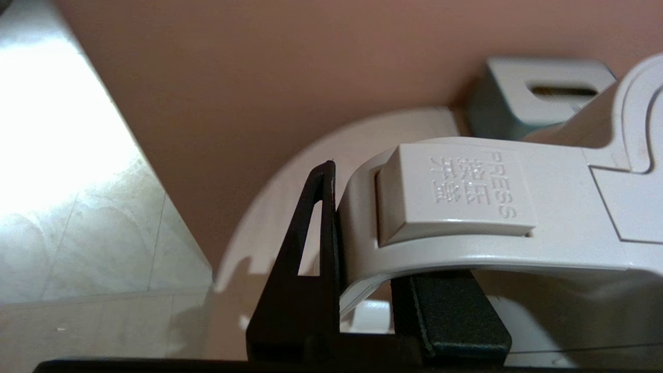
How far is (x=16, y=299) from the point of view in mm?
1059

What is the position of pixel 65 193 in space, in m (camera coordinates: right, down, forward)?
(-1.025, 0.012, 1.271)

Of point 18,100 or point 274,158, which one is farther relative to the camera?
point 18,100

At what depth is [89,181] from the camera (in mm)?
1305

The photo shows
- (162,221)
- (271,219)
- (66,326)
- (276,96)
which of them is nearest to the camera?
(271,219)

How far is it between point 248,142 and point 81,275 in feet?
3.247

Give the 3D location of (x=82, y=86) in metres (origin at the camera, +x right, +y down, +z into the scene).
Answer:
(-1.185, -0.489, 1.570)

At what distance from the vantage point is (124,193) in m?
1.289

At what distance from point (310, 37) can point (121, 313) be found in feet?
3.574

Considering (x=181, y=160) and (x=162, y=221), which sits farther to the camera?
(x=162, y=221)

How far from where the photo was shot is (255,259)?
1.163 feet

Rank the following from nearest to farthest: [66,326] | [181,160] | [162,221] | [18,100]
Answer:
[181,160] → [66,326] → [162,221] → [18,100]

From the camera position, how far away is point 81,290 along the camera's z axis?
3.559 feet

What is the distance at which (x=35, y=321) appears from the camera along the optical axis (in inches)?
40.49

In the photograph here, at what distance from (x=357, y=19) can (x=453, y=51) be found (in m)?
0.135

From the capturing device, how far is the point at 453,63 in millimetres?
440

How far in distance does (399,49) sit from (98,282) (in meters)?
1.202

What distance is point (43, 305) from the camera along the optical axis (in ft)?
3.456

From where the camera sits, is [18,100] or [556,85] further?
[18,100]

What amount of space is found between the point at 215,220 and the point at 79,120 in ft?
3.889

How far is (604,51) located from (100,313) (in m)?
1.383

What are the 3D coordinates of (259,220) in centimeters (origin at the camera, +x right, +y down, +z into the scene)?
(-8.3, 3.5, 38.3)

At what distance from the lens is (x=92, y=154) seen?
4.508 ft
